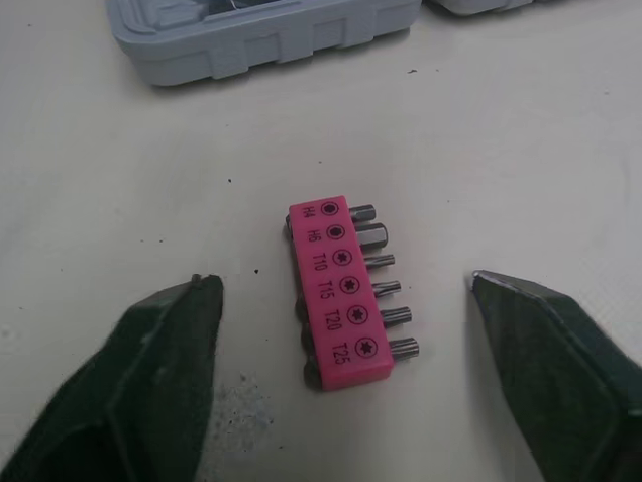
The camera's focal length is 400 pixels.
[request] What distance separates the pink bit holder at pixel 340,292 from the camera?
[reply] About 9.1 centimetres.
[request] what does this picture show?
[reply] it shows a pink bit holder with metal bits on a pale, speckled surface, with dark gripper fingers on either side and part of a grey plastic case at the top.
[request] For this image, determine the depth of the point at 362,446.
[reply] Close to 8.3 centimetres.
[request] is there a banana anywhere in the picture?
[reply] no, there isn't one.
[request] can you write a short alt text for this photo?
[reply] a pink holder of screwdriver bits lies on a pale surface between two dark gripper fingers.
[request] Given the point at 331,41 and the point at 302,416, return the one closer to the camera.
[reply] The point at 302,416 is closer.
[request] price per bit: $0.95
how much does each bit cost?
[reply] each bit costs $0.95.
